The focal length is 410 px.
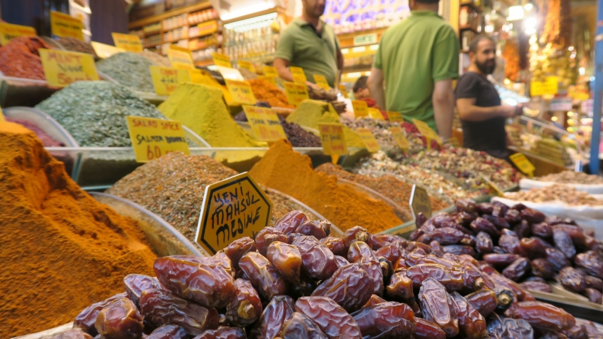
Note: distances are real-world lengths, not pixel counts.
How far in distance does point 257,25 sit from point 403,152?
497 cm

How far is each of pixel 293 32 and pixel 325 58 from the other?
1.43 feet

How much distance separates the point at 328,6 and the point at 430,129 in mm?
3398

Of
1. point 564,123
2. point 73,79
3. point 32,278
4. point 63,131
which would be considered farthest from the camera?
point 564,123

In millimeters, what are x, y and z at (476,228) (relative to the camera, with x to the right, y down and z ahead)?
(567, 190, 1312)

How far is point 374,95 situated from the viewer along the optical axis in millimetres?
3973

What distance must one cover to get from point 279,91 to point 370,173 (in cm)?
105

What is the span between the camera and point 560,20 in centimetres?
655

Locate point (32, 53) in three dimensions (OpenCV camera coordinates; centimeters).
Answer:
(-125, -54, 189)

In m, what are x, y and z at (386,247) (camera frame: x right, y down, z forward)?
(0.16, 0.14, 0.74)

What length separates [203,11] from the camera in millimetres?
8930

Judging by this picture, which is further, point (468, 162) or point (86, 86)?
point (468, 162)

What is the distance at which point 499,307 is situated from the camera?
0.76 metres

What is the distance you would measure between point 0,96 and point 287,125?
4.17ft

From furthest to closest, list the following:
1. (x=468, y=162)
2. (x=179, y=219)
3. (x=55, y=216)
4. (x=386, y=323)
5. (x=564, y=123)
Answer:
(x=564, y=123) > (x=468, y=162) > (x=179, y=219) > (x=55, y=216) > (x=386, y=323)

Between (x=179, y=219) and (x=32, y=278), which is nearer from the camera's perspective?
(x=32, y=278)

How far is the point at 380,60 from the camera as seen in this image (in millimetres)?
3758

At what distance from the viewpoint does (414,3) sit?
3.42 metres

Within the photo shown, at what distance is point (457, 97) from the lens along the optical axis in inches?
138

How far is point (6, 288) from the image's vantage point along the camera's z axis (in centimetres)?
70

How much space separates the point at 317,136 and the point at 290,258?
67.9 inches

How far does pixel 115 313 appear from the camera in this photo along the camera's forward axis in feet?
1.73

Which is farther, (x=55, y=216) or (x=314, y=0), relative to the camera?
(x=314, y=0)
